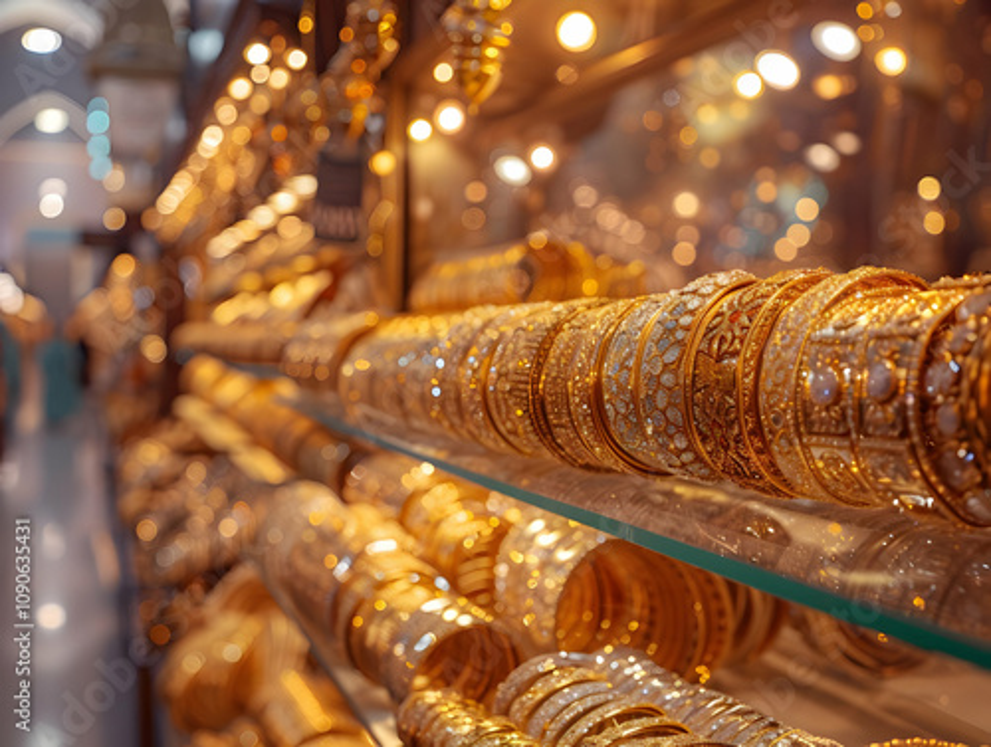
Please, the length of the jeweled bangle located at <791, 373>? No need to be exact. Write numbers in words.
six centimetres
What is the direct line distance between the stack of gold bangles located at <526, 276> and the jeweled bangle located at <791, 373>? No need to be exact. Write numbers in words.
thirty-two centimetres
